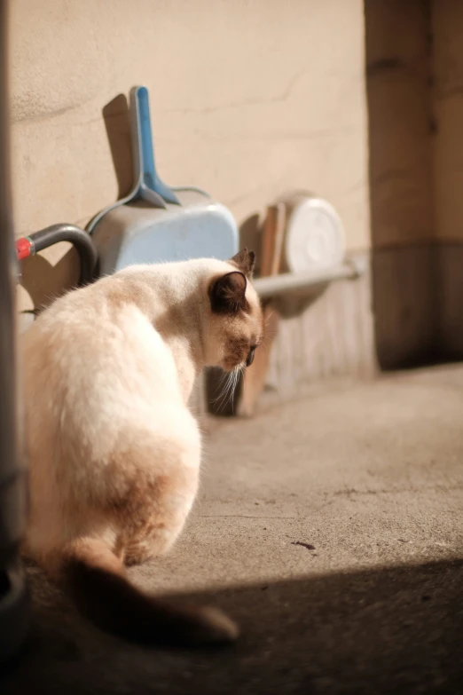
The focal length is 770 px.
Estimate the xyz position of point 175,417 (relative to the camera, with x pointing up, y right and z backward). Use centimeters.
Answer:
(-16, -13, -179)

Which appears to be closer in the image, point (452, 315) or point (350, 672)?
point (350, 672)

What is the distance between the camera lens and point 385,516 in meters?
2.19

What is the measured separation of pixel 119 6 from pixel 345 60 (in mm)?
1114

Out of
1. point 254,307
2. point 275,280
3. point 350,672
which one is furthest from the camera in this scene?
point 275,280

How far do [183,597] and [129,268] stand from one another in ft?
2.79

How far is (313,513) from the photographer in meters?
2.24

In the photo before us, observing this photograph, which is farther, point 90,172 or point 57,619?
point 90,172

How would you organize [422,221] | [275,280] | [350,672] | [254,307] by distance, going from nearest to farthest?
1. [350,672]
2. [254,307]
3. [275,280]
4. [422,221]

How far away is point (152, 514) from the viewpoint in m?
1.72

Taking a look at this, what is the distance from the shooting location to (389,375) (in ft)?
12.0

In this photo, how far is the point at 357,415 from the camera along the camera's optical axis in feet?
10.3

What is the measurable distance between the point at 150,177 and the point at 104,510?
138 cm

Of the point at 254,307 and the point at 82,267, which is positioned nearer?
the point at 254,307

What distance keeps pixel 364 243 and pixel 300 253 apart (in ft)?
1.66

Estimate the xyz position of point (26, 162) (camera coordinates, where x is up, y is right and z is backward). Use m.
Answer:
(0.59, -0.66, -2.47)

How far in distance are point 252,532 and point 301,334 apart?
1.43 m

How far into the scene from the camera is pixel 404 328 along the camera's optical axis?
3766 millimetres

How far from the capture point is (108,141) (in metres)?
2.64

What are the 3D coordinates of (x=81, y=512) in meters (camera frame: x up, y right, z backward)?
(-0.35, -0.32, -1.65)

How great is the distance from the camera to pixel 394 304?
3709 mm

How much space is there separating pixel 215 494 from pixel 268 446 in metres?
0.50

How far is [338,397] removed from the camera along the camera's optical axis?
3.41m
